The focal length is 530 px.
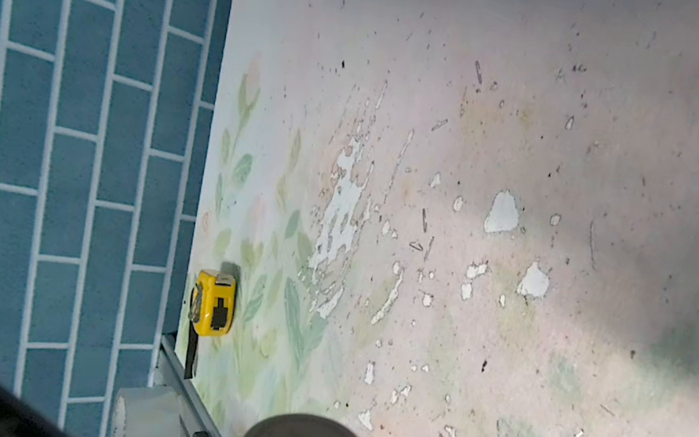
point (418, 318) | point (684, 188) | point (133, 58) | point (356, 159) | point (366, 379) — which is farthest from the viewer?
point (133, 58)

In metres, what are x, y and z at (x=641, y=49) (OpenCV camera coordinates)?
(0.103, -0.057, 0.175)

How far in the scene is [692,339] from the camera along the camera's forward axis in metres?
0.140

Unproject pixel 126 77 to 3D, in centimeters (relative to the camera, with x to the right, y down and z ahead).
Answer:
(-21.8, -13.2, 66.8)

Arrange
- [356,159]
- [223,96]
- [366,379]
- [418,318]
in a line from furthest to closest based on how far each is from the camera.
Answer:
[223,96] → [356,159] → [366,379] → [418,318]

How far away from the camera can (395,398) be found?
10.89 inches

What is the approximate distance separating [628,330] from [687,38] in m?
0.093

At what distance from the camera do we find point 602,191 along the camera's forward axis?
180 millimetres

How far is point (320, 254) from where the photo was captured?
1.240 ft

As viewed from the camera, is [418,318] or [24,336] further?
[24,336]

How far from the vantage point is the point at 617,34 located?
0.186 meters

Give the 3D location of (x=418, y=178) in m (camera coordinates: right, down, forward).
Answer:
(0.039, -0.019, 0.287)

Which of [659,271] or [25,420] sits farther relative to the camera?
[659,271]

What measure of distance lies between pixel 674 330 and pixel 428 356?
0.131 meters

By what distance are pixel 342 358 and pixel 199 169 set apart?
0.433 m

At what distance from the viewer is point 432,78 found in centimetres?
28.9

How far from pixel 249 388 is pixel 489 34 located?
1.076 feet

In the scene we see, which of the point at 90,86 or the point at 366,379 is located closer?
the point at 366,379

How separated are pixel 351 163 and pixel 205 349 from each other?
0.303 meters

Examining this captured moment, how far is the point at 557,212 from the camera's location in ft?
0.649

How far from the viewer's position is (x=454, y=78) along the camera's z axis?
0.891ft

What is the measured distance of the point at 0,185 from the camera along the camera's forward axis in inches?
25.26

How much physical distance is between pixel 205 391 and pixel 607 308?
0.467m
